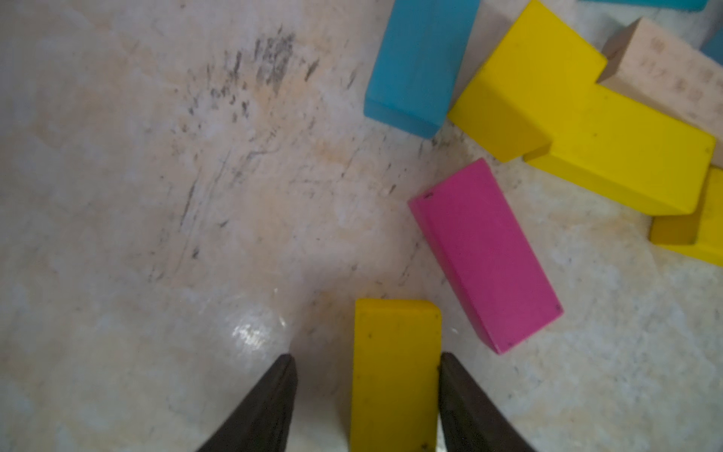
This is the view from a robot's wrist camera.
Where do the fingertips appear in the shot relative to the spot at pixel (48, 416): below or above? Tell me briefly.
The fingertips appear above the spot at pixel (48, 416) in the shot.
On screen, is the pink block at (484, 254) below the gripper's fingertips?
No.
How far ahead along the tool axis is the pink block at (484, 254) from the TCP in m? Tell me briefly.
About 0.011m, forward only.
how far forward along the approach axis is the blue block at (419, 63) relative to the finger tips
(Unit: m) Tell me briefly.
0.040m along the approach axis.
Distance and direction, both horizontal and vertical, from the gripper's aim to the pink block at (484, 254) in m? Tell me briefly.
It needs 0.041m right and 0.040m up.
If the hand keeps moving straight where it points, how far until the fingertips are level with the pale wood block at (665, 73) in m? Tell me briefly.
Approx. 0.046m.
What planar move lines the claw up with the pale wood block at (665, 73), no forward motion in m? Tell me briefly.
The move is 0.113m right and 0.092m up.
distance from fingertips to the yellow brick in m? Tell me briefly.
Estimated at 0.021m.
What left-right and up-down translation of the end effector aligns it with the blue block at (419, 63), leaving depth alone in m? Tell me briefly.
I'd say 0.019m right and 0.095m up.
